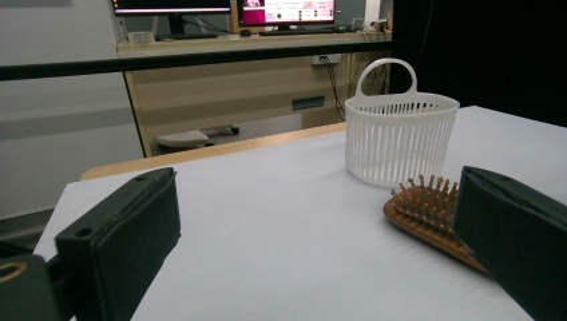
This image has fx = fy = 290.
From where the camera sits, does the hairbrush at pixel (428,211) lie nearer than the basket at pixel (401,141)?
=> yes
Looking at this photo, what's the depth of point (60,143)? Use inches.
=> about 48.4 inches
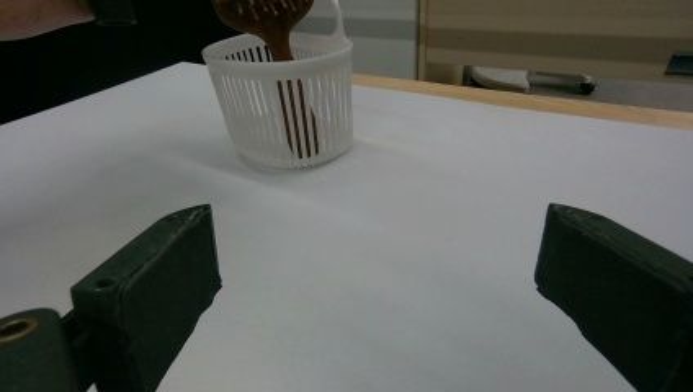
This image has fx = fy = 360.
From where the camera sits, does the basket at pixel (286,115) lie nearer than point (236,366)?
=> no
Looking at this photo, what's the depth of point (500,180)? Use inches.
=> about 11.2 inches
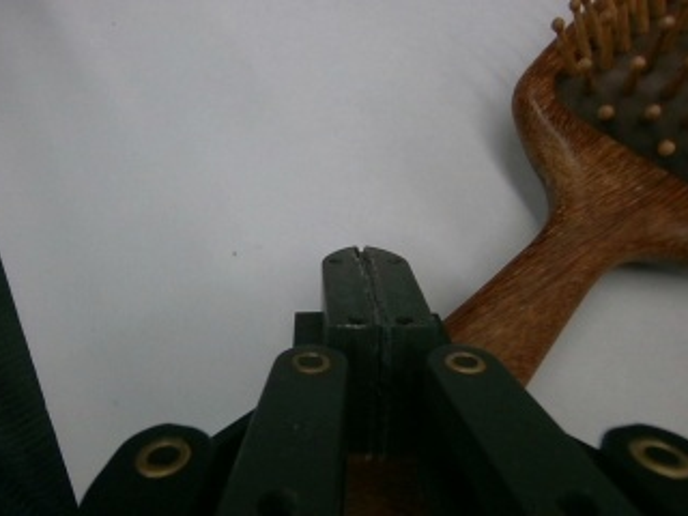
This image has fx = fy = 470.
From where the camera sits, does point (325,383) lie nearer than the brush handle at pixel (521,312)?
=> yes
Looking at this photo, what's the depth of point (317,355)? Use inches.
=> about 2.9 inches
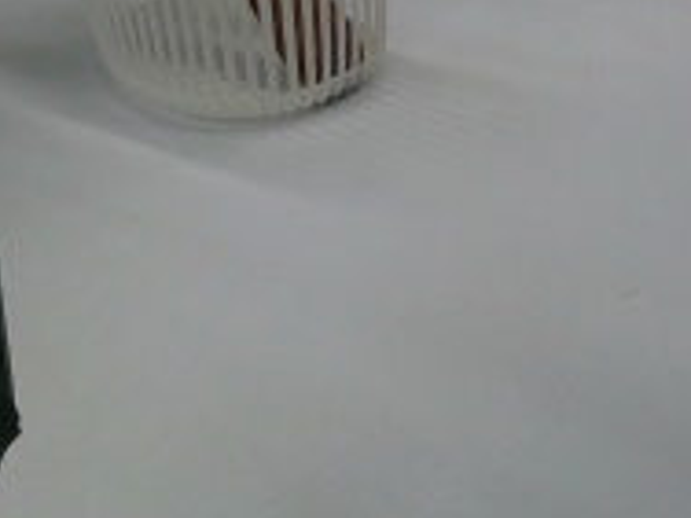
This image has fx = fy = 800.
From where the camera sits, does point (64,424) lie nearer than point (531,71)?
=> yes
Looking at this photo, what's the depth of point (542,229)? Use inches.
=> about 9.8 inches
